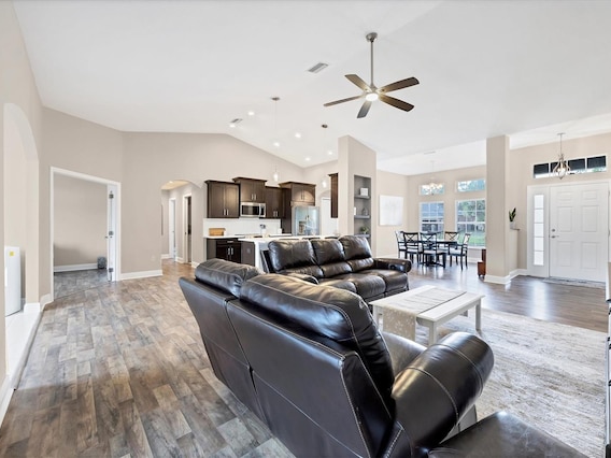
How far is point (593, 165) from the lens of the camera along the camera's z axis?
19.0 feet

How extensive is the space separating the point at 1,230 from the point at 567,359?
15.3 feet

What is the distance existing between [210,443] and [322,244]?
2.90 metres

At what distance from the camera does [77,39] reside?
3195mm

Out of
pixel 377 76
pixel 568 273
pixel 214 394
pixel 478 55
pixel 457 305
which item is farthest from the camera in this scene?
pixel 568 273

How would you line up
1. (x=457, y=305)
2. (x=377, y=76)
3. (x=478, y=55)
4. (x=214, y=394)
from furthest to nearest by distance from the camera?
(x=377, y=76) > (x=478, y=55) > (x=457, y=305) > (x=214, y=394)

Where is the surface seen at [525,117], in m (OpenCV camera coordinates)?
(3.81, -1.93, 4.86)

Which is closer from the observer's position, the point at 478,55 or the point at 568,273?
the point at 478,55

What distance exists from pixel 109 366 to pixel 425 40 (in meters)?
4.83

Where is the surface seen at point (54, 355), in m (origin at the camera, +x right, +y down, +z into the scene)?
(-2.33, 1.18, 2.86)

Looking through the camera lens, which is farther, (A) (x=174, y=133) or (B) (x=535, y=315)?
(A) (x=174, y=133)

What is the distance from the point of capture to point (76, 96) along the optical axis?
4.56 metres

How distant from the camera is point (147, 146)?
6.81 m

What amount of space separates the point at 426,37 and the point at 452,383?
3898 millimetres

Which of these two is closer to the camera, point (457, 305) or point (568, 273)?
point (457, 305)

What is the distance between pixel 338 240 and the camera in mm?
4556

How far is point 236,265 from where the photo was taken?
5.69 ft

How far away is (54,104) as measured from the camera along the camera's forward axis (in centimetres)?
481

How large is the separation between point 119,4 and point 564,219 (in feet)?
27.2

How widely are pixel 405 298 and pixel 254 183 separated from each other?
20.1ft

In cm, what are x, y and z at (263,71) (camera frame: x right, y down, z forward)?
(-60, -229, 428)

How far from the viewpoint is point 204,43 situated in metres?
3.45

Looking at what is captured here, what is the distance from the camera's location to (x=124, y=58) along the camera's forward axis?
3.63 m
